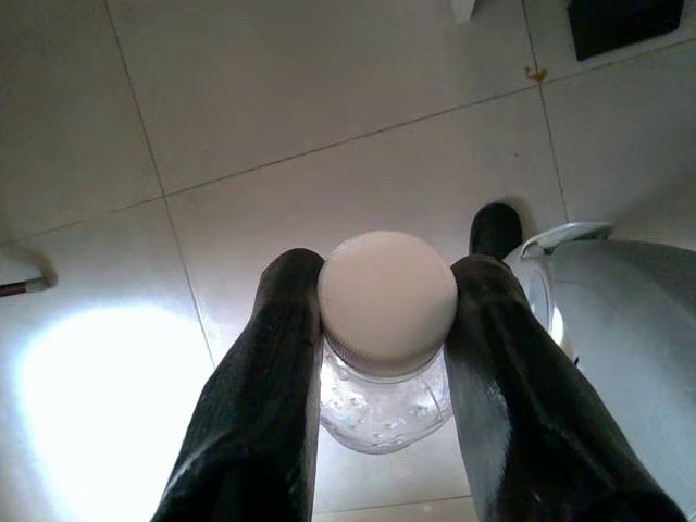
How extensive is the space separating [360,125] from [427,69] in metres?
0.120

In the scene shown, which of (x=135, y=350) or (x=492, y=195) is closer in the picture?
(x=492, y=195)

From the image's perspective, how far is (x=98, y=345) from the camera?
783mm

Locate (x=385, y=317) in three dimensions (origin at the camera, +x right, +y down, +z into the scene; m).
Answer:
(0.006, 0.011, 0.083)

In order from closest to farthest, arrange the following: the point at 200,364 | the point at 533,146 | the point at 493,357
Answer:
the point at 493,357, the point at 533,146, the point at 200,364

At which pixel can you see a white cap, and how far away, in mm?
[385, 305], 84 mm

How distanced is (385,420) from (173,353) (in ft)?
2.383

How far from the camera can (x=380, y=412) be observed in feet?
0.355

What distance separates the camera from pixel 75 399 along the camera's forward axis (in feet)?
2.669

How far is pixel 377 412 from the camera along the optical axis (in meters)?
0.108

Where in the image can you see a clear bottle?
(381, 407)

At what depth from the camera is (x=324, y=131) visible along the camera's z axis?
0.642 metres

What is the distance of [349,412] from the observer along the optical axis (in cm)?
10.8

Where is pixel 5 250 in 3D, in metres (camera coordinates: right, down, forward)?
(-0.624, -0.016, 0.795)

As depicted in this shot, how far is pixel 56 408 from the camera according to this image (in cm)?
82.6

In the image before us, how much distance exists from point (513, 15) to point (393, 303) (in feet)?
2.078

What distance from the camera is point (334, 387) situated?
0.098m

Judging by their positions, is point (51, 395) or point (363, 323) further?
point (51, 395)

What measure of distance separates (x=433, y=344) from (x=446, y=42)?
2.024 ft
